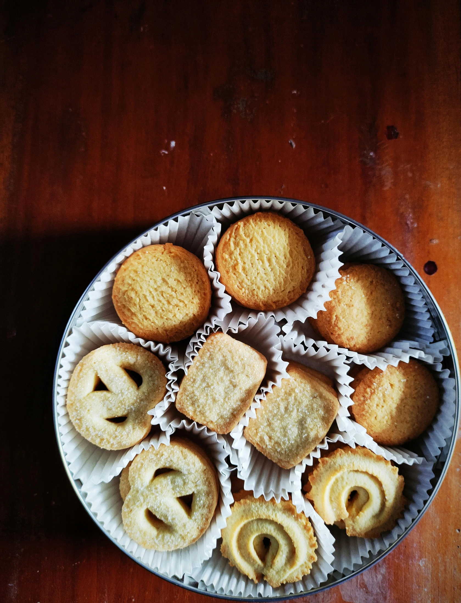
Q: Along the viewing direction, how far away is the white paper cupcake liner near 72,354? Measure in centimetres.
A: 26.9 centimetres.
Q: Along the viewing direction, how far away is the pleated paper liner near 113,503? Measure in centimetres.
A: 27.7 centimetres.
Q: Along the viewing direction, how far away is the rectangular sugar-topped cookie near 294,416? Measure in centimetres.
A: 26.3 centimetres.
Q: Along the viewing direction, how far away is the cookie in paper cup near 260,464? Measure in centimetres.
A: 27.9 centimetres.
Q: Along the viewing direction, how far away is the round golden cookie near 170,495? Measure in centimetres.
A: 26.4 centimetres.
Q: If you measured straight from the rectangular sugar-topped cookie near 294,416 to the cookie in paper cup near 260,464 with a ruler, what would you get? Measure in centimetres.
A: 3.4 centimetres.
